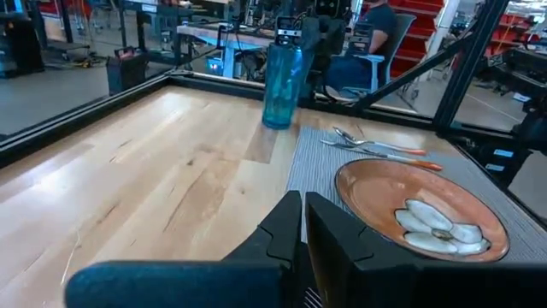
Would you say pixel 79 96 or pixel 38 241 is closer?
pixel 38 241

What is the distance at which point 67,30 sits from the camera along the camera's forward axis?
3915 millimetres

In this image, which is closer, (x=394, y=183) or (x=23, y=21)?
(x=394, y=183)

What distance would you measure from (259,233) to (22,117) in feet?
9.636

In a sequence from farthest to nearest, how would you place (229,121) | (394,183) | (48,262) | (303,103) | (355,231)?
(303,103) → (229,121) → (394,183) → (48,262) → (355,231)

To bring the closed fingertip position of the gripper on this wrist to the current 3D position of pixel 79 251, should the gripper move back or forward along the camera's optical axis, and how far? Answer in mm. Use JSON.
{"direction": "forward", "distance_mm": 144}

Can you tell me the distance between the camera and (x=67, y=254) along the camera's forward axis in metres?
0.249

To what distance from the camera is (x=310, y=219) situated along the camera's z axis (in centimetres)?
9.2

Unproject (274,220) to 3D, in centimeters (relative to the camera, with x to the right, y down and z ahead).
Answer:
(0.0, 1.8, 7.8)

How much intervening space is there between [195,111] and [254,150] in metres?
0.203

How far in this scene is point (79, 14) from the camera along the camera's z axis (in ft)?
13.228

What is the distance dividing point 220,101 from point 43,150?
37.8cm

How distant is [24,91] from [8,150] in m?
3.141

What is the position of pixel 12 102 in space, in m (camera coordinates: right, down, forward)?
(-2.304, -0.477, 2.396)

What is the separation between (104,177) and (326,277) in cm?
36.6

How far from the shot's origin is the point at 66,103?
252.6 cm

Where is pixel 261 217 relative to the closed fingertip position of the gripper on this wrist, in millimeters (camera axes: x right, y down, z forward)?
(-27, 53, 219)

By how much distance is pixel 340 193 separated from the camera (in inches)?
14.06

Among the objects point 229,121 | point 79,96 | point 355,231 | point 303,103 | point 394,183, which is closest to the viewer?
point 355,231

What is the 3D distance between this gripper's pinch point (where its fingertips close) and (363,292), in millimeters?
58

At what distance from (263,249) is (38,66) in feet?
13.708

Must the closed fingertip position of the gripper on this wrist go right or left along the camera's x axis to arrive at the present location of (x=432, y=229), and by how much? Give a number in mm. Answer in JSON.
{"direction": "right", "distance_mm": 187}

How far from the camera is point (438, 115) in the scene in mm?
715

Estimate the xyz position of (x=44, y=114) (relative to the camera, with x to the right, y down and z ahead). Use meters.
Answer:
(-1.933, -0.356, 2.289)

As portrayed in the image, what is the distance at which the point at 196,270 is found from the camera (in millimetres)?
34

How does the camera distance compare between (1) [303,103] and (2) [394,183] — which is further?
(1) [303,103]

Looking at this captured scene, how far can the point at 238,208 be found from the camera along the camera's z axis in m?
0.339
